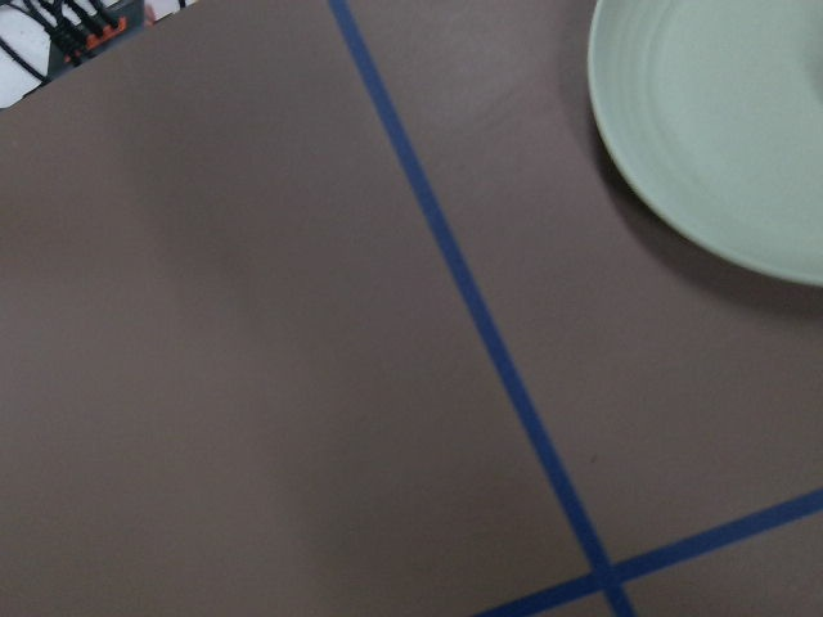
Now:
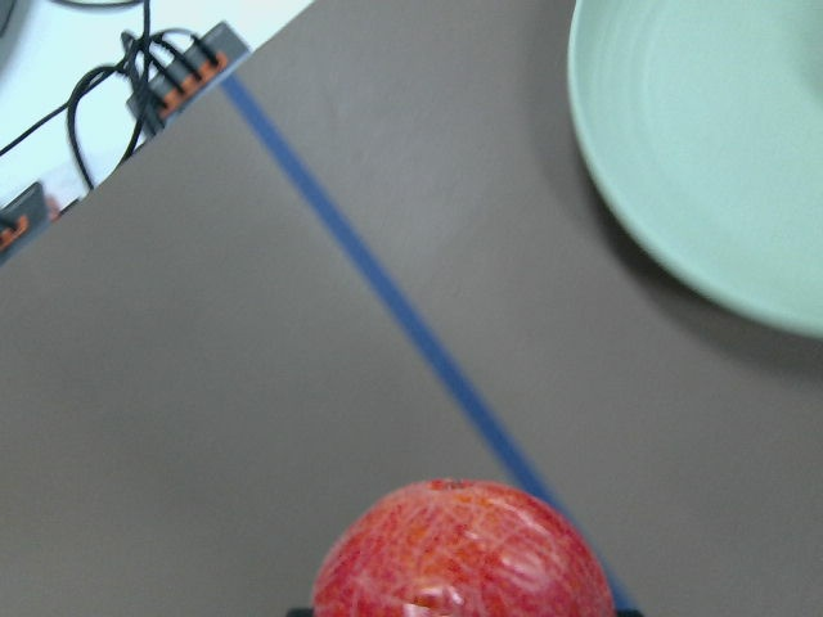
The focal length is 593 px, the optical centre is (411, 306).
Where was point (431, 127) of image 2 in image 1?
[442, 76]
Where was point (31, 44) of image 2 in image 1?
out of view
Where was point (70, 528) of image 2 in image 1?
[72, 312]
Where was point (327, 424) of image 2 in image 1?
[283, 295]
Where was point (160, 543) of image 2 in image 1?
[135, 343]
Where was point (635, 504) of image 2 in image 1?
[493, 430]
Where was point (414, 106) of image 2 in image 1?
[435, 52]
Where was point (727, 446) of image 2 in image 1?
[579, 411]
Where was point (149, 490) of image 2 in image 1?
[137, 302]
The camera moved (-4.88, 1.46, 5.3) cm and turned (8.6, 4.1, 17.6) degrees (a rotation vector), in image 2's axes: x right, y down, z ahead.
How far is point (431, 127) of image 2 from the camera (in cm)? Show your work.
Same point in image 1: (442, 76)
Lens distortion: small
Without the rotation = (442, 76) rotated by (-8.6, -4.1, -17.6) degrees = (345, 179)
Shift in x = 345 - 431 = -86 px
Pixels from centre = 345 - 411 = -66 px
Depth = (focal length * move right - pixels from centre * move ahead) / shift = (593 * (-4.88) - (-66) * 5.3) / (-86) = (-2893.84 - (-349.8)) / (-86) = -2544.04 / (-86) = 29.6 cm
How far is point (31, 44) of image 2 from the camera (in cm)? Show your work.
Same point in image 1: out of view, so can't triangulate
Estimated depth ≈ 44.6 cm
